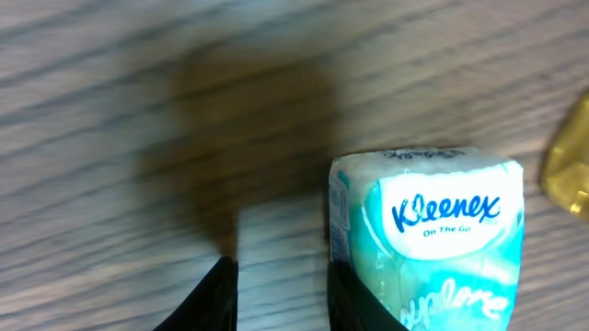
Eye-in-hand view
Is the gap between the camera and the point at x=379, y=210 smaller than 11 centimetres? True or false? True
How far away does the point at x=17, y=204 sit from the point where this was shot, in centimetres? 8.7
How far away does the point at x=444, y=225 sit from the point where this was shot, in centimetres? 7.5
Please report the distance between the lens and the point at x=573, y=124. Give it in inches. 4.1
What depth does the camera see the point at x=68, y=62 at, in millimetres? 78
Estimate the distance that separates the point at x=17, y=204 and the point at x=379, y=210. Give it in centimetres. 10.3
